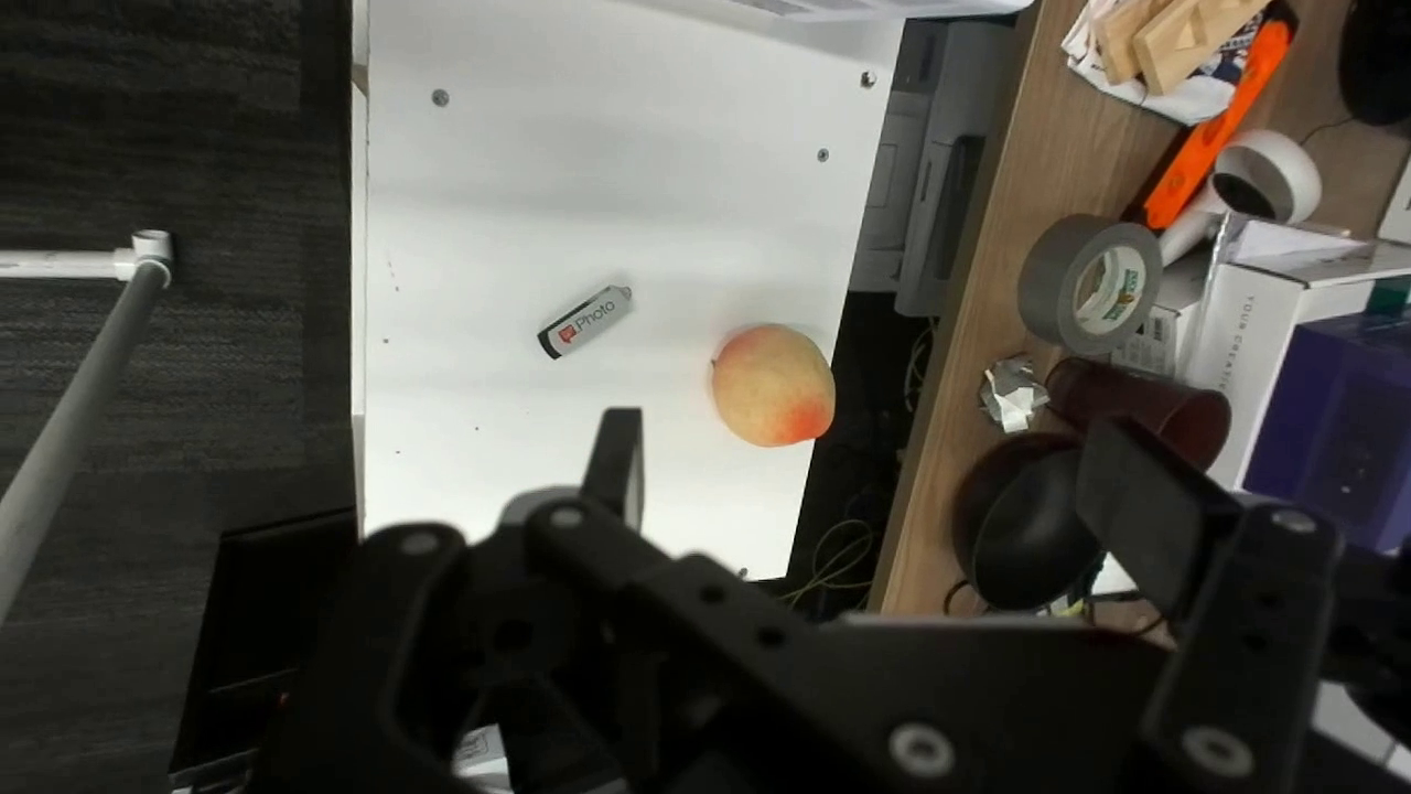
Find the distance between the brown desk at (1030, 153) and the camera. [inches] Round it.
That's 26 inches.
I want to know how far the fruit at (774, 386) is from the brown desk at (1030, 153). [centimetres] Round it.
35 centimetres or so.
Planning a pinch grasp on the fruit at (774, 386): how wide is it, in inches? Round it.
I'd put it at 3 inches.
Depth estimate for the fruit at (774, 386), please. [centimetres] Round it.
Its depth is about 47 centimetres.
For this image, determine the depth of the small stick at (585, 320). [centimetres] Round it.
Maybe 46 centimetres.
